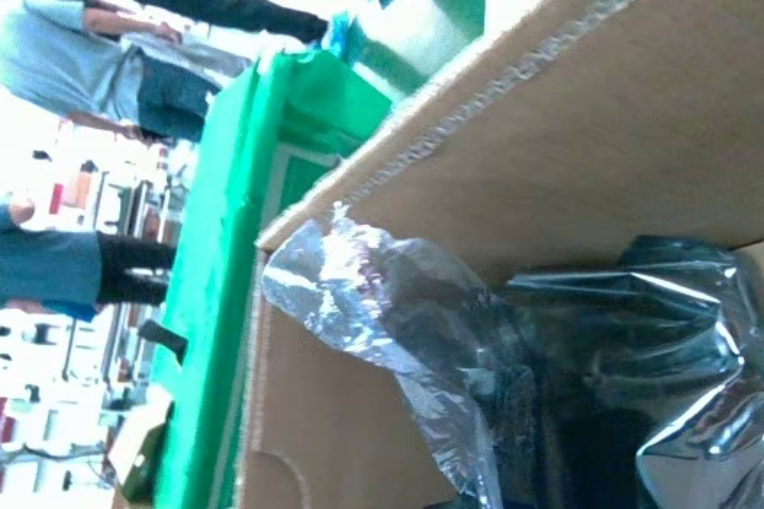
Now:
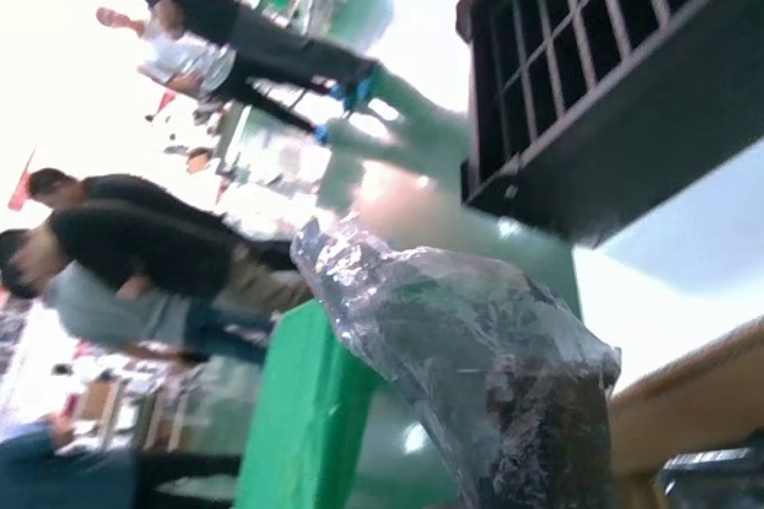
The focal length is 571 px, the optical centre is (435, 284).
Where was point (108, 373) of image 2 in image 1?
[88, 164]
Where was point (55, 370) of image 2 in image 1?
[35, 155]
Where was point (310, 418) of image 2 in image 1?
[224, 211]
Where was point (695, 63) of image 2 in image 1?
out of view
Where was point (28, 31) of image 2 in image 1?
out of view
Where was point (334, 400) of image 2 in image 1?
[245, 192]
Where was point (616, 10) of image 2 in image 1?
out of view
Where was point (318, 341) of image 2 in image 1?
[237, 122]
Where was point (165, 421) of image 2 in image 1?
[152, 215]
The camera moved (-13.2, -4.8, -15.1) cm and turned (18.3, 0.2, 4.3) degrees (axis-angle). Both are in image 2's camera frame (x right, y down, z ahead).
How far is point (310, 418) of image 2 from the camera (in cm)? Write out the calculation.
Same point in image 1: (224, 211)
Lens distortion: small
Without the rotation = (224, 211) rotated by (-18.3, -0.2, -4.3) degrees = (221, 412)
Shift in x = 221 − 310 = -89 px
Pixels from centre = 221 − 435 = -214 px
Depth = (focal length × move right − pixels from centre × move ahead) ÷ shift = (571 × (-13.2) − (-214) × (-15.1)) ÷ (-89) = (-7537.2 − 3231.4) ÷ (-89) = -10768.6 ÷ (-89) = 121.0 cm
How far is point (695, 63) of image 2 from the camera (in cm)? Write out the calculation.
Same point in image 1: out of view, so can't triangulate
Estimated depth ≈ 41.3 cm
